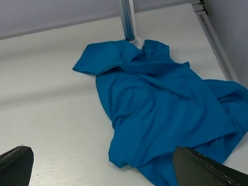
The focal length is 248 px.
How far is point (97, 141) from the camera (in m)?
0.507
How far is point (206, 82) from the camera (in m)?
0.494
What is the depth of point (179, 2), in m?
0.699
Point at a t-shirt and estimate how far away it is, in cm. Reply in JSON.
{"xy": [166, 118], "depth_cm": 46.1}
